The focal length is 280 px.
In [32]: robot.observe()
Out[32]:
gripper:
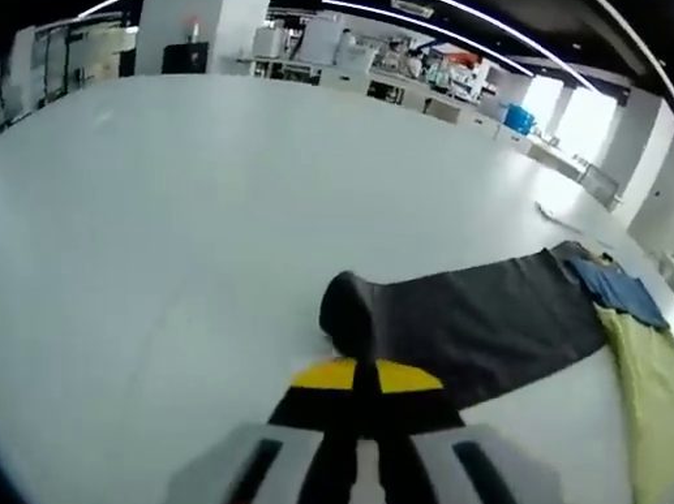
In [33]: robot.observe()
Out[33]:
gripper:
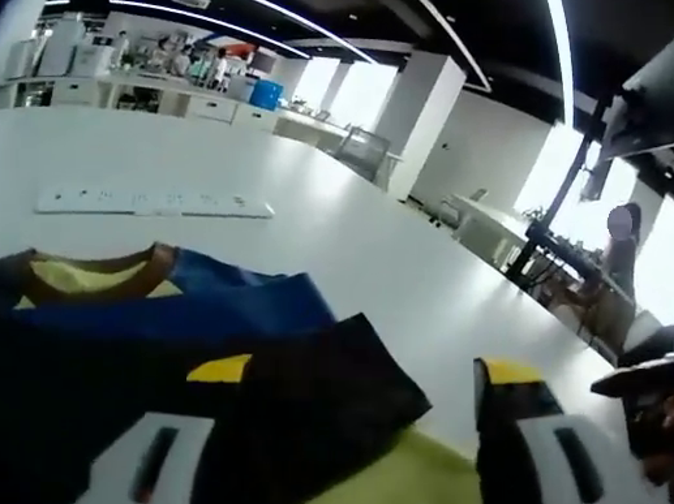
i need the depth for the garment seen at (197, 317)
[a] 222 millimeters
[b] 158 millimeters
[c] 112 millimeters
b
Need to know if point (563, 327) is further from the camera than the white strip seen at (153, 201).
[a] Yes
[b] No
a
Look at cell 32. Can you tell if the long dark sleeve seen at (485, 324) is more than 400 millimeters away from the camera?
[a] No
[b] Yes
a
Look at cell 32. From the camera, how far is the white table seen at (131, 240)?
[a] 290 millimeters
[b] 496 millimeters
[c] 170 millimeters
c
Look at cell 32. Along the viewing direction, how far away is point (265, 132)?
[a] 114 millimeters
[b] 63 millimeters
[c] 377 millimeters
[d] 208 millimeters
c
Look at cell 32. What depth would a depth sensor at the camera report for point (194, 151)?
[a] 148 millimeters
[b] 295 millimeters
b
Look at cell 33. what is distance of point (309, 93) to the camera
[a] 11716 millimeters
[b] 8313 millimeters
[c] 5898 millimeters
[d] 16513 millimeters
c
